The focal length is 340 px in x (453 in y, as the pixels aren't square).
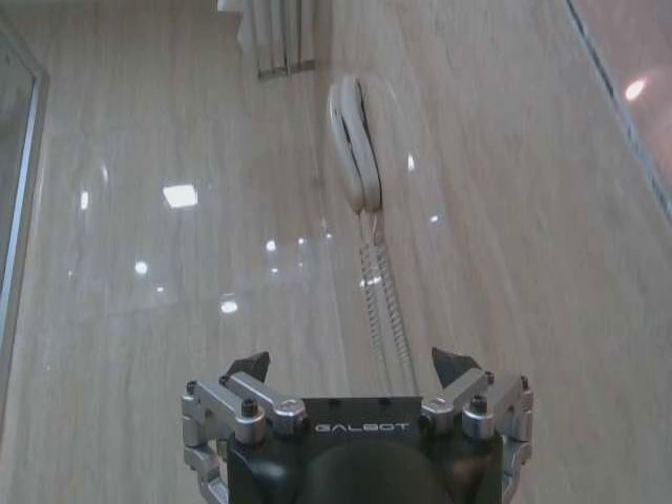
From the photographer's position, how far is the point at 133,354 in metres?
1.019

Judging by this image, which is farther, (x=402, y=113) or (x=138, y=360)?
(x=138, y=360)

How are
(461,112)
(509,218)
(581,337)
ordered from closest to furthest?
(581,337) < (509,218) < (461,112)

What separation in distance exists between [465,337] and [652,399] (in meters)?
0.163

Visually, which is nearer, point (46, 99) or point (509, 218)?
point (509, 218)

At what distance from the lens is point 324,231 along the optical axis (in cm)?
123.3

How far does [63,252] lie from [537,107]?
134.1cm

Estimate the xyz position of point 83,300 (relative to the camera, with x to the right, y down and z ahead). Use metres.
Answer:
(-0.807, 0.089, 1.050)

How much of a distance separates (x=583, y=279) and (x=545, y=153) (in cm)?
6.2

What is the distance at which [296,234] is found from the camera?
121.6 centimetres

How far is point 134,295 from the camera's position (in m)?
1.076

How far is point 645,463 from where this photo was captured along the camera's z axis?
0.507 ft

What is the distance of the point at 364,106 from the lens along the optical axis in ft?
1.924

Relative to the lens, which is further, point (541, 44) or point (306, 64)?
point (306, 64)

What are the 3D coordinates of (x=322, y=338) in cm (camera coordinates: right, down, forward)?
(-5.5, 18.7, 111.1)

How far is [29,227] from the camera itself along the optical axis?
108.7 cm

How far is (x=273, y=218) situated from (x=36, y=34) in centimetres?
106.3

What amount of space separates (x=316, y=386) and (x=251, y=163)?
0.662 m

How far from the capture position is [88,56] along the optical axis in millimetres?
1280

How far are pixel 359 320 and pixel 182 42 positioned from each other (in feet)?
3.926

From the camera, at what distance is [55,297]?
104.1cm

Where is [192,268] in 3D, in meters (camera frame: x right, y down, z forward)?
(-0.493, 0.014, 1.128)

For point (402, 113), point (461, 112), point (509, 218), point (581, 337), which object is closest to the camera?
point (581, 337)
